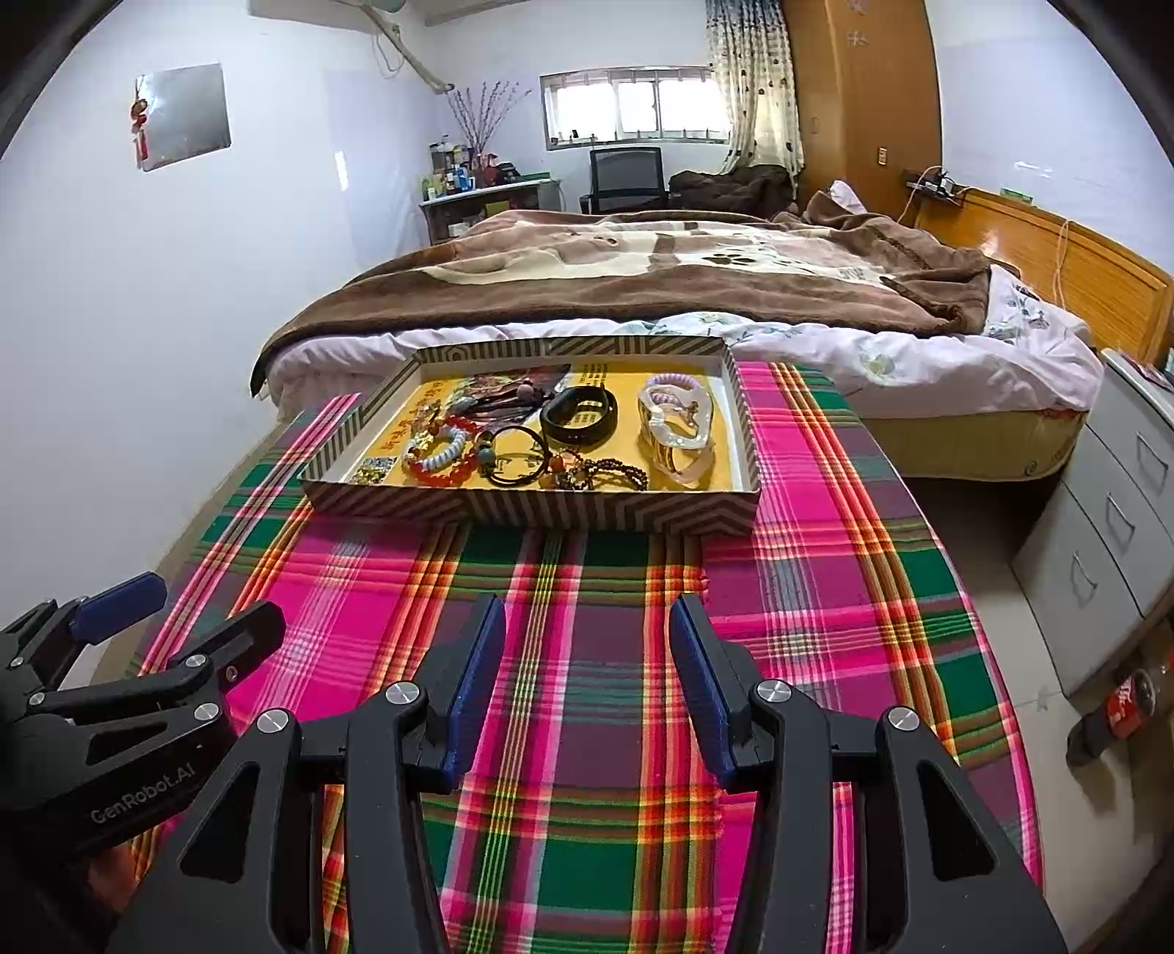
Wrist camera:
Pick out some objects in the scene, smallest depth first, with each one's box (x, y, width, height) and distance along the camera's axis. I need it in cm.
striped cardboard box: [301, 335, 459, 199], 24.6 cm
black bracelet: [586, 458, 63, 34], 30.0 cm
black bracelet: [476, 425, 75, 63], 32.6 cm
white bracelet: [406, 425, 64, 48], 34.8 cm
black bracelet: [539, 386, 79, 60], 35.2 cm
brown blanket: [251, 193, 738, 201], 102.4 cm
black office chair: [580, 147, 88, 67], 220.0 cm

